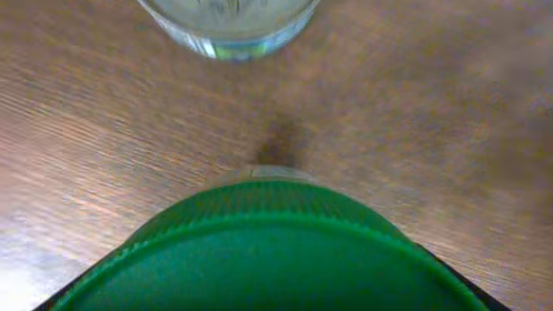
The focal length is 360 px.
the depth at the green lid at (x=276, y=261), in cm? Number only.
5.2
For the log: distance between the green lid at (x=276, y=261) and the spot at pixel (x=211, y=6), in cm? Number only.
9.7
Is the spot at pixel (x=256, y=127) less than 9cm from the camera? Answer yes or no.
No.
